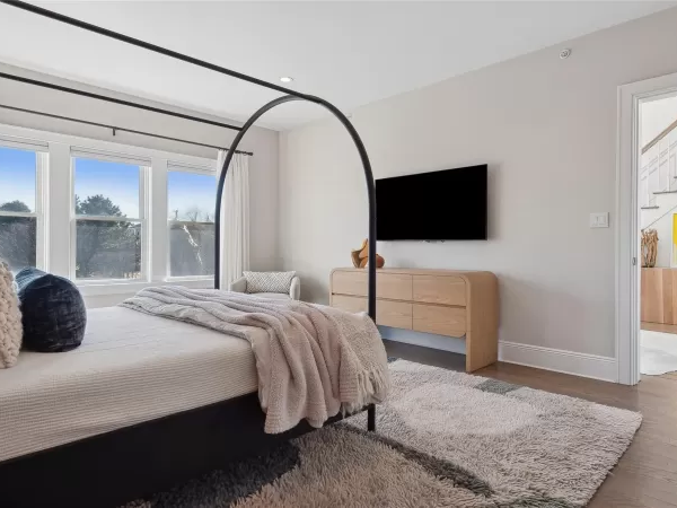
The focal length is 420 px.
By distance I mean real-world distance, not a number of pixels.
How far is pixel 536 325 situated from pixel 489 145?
5.12 ft

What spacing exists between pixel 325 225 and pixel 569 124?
278cm

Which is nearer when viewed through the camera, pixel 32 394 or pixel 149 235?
pixel 32 394

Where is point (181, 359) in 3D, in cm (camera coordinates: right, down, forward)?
(-52, 35, 143)

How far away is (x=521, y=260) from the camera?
3.39 m

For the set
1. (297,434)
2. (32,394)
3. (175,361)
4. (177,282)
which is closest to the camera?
(32,394)

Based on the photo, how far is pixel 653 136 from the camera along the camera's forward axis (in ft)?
18.6

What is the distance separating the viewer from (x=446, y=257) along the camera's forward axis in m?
3.90

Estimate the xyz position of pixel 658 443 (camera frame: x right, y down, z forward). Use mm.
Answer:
(1533, 905, 1960)

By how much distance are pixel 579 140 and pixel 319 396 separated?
108 inches

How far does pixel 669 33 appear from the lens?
2671 mm

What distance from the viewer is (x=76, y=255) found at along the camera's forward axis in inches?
165

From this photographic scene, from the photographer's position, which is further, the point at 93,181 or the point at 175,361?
the point at 93,181

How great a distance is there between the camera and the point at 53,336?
1448 millimetres

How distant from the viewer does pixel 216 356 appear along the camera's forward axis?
59.6 inches

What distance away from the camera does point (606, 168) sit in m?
2.93

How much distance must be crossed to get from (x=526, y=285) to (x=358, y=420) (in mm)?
1924

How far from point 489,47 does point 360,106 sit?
1655 millimetres

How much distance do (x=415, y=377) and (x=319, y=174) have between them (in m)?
2.92

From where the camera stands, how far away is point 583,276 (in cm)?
304

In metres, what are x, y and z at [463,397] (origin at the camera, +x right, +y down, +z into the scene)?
(0.76, 0.88, 2.56)

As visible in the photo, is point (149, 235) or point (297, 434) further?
point (149, 235)

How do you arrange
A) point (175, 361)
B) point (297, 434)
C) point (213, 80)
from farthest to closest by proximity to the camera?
point (213, 80) > point (297, 434) > point (175, 361)
